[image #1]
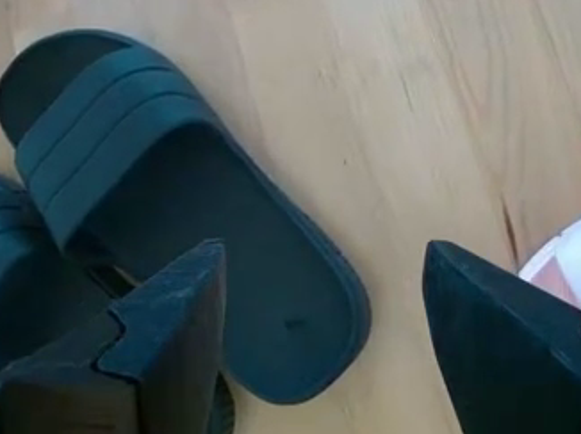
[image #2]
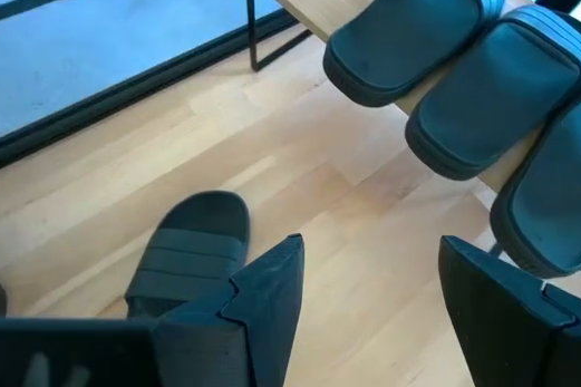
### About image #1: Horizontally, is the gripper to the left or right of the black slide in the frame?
Right

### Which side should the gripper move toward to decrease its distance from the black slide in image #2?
Right

